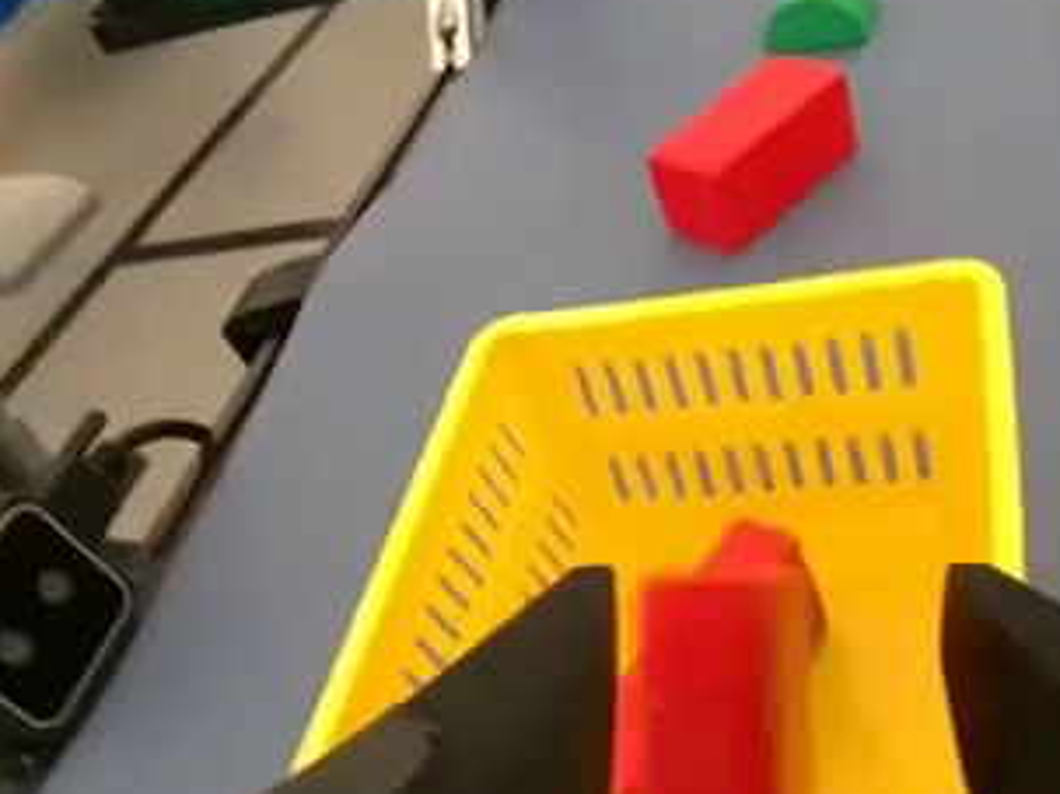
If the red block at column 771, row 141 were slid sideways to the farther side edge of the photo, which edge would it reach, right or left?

Left.

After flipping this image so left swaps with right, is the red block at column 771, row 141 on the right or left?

Left.

